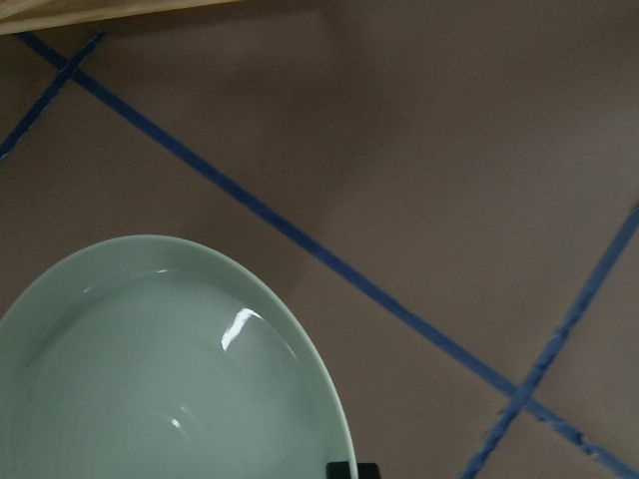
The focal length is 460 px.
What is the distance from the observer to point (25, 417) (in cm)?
20.4

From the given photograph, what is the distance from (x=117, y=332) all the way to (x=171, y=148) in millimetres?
178

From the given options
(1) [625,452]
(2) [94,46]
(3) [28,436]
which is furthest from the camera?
(2) [94,46]

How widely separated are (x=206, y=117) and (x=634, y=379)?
0.358 meters

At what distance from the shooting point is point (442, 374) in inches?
12.79

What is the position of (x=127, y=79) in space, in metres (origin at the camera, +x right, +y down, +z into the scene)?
(-0.145, -0.123, 0.349)

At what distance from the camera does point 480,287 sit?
33.0cm

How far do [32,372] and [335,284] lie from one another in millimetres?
190

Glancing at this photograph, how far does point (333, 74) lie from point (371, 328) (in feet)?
0.622

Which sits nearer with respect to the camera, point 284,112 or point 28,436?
point 28,436

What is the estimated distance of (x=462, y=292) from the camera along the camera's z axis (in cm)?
33.0

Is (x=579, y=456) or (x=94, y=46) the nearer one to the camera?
(x=579, y=456)

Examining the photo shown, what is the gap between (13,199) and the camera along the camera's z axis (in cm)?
34.4

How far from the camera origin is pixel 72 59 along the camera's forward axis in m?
0.350

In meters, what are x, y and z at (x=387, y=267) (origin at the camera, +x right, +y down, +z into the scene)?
(0.049, 0.018, 0.333)

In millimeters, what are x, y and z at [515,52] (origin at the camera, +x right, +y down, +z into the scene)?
(146, -142, 346)

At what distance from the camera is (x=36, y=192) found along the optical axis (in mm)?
344

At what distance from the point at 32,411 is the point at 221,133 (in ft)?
0.709

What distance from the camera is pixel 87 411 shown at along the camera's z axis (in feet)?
0.662

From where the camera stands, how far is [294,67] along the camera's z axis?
0.348 metres

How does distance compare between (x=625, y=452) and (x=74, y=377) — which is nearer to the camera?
(x=74, y=377)

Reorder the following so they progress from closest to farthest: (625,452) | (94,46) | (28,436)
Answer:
(28,436)
(625,452)
(94,46)

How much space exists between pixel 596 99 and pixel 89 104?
377 mm
